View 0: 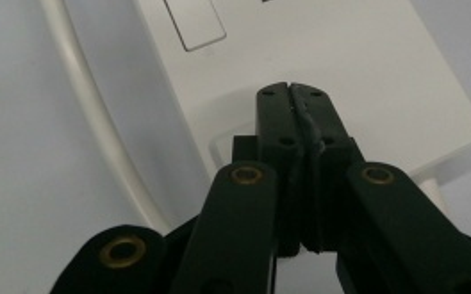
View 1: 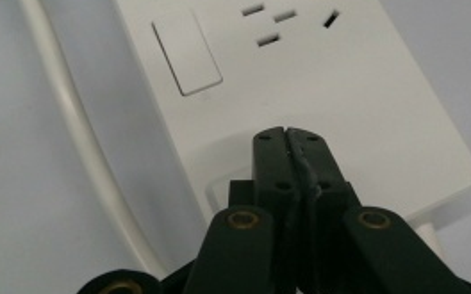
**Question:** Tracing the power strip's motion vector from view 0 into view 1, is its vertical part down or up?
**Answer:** down

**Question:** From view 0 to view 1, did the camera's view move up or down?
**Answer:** up

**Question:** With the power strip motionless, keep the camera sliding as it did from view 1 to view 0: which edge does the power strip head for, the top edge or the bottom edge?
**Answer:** the top edge

